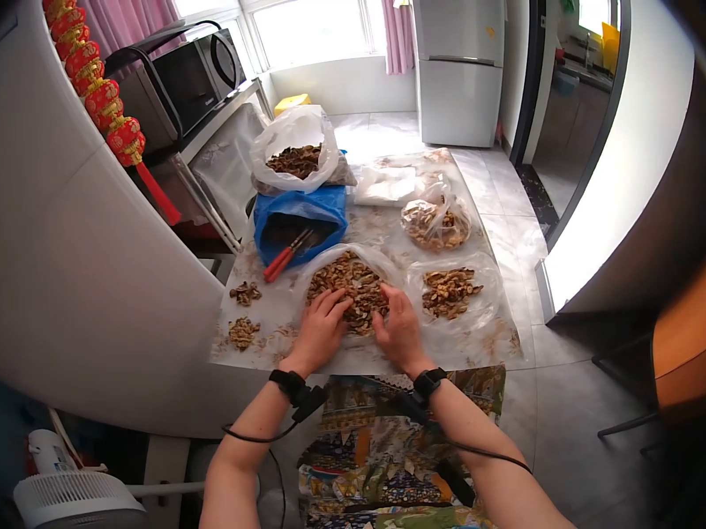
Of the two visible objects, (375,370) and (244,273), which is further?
(244,273)

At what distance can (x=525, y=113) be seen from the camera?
47.86 inches

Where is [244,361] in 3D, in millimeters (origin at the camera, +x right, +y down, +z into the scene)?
(-212, 193, 481)

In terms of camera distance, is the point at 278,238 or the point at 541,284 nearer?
the point at 278,238

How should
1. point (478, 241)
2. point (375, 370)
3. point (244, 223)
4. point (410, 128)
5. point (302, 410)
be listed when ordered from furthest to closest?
point (410, 128) → point (244, 223) → point (478, 241) → point (375, 370) → point (302, 410)

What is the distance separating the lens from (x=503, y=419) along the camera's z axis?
2.482 feet

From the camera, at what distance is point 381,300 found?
51.8 cm

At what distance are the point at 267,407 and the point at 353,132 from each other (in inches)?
78.86

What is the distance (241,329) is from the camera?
51.3 centimetres

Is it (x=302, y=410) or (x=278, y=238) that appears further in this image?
(x=278, y=238)

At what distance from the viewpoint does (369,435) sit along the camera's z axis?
0.456 metres

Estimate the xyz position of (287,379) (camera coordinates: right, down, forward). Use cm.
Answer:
(-9.4, 16.9, 36.5)

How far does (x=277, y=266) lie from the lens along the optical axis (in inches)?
22.05

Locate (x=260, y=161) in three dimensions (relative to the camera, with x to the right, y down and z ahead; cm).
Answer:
(-20.4, -23.2, 55.1)

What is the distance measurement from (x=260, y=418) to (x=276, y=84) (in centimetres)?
241.6

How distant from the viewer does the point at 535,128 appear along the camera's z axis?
1.269 metres

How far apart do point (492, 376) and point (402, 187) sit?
0.483m

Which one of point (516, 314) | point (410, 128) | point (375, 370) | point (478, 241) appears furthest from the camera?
point (410, 128)

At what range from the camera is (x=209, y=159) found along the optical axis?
663 millimetres

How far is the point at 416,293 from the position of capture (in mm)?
459

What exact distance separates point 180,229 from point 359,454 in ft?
3.902

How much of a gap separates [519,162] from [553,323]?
1117 mm

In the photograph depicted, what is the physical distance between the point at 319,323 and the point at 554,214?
156.4 cm
